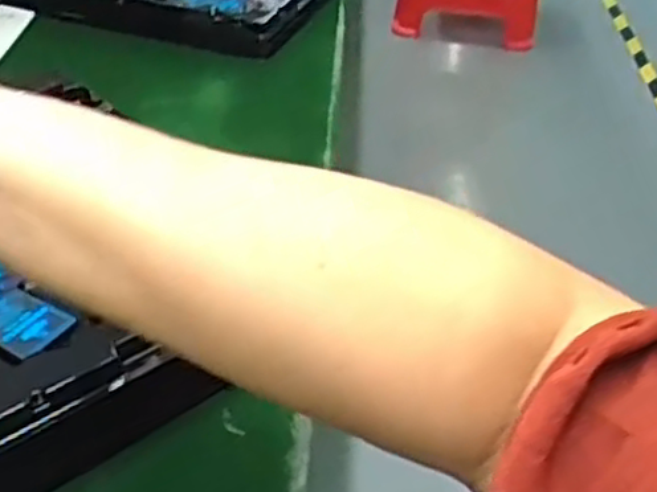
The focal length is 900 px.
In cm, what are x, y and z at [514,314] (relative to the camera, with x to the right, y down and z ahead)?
(6.0, 2.2, 29.4)

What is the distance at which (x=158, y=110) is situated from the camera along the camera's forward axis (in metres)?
0.724

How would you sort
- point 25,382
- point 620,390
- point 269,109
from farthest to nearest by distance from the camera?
1. point 269,109
2. point 25,382
3. point 620,390

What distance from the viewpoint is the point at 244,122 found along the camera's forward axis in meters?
0.698

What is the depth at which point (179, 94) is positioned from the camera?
2.431ft

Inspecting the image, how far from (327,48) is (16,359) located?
0.495 metres

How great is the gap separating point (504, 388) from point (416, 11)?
272.4 cm

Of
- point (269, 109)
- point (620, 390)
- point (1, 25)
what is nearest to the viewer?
point (620, 390)

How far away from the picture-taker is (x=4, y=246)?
0.296m

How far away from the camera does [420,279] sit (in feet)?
0.967

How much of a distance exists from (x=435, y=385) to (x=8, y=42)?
654 mm

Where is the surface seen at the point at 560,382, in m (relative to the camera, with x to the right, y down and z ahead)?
(0.068, 0.040, 0.270)

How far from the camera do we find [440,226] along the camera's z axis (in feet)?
1.029

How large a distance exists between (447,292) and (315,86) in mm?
491

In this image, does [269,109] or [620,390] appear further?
[269,109]

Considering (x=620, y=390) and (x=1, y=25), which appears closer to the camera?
(x=620, y=390)

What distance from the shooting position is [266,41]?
31.52 inches

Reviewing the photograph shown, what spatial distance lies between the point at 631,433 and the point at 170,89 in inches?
22.27

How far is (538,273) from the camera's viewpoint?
0.313 meters

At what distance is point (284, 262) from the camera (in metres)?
0.293

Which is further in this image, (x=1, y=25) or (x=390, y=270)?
(x=1, y=25)

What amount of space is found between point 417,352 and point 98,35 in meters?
0.651

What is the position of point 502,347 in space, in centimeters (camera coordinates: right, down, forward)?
(5.5, 3.2, 29.0)
